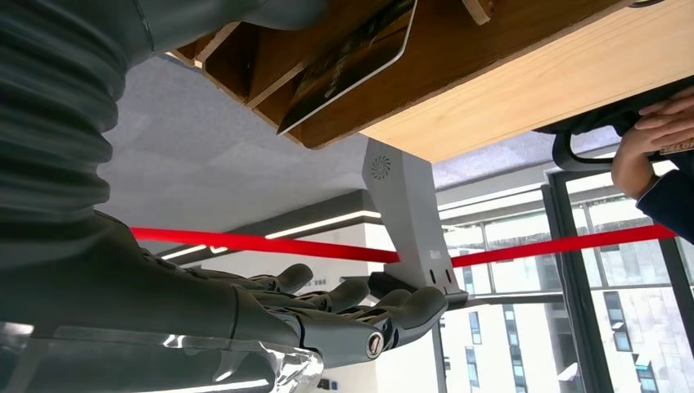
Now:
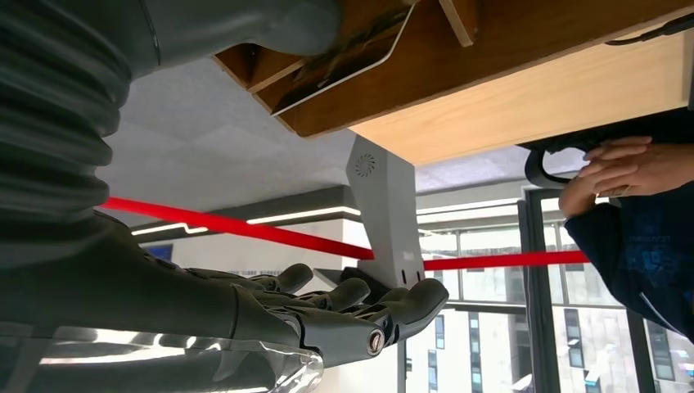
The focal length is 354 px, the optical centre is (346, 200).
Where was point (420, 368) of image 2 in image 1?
[458, 366]
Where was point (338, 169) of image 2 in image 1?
[354, 174]
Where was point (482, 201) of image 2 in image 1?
[504, 190]
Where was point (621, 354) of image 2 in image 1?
[671, 334]
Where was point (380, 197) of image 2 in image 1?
[399, 198]
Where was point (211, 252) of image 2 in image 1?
[238, 269]
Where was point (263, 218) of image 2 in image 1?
[282, 231]
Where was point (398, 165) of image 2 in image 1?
[414, 164]
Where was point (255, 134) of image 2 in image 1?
[268, 149]
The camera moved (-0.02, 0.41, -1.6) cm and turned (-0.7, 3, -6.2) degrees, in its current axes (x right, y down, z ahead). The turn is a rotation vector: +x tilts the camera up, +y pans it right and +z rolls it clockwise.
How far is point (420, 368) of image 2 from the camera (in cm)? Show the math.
In image 1: (458, 366)
Lens distortion: small
With the camera's turn undone = (458, 366) rotated by (0.7, -3, 6.2) degrees = (420, 368)
Shift in x = 420 - 420 = 0 px, too small to triangulate
Estimated depth ≈ 416.5 cm
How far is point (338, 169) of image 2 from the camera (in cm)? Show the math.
In image 1: (354, 174)
Lens distortion: small
With the camera's turn undone = (354, 174) rotated by (0.7, -3, 6.2) degrees = (338, 170)
Shift in y = 170 - 169 = 1 px, too small to triangulate
Estimated depth ≈ 323.6 cm
